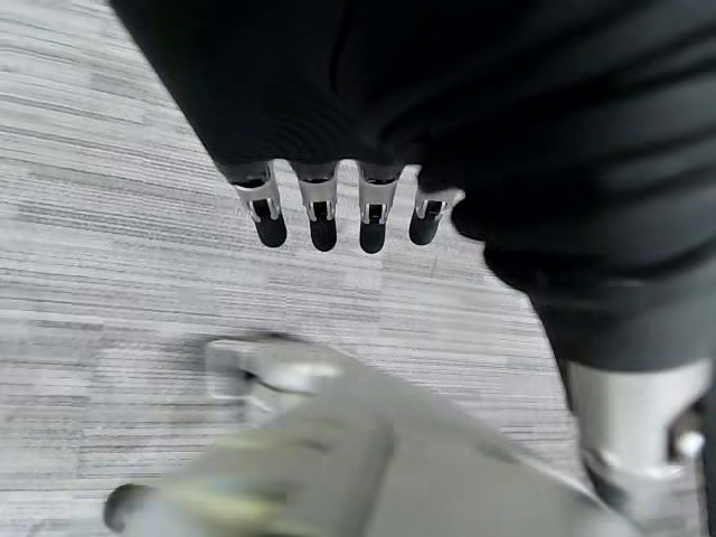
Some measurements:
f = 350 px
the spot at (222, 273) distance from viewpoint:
589 mm.
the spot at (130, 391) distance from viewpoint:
522 mm.
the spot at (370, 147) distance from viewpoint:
84 mm.
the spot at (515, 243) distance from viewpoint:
68 mm.
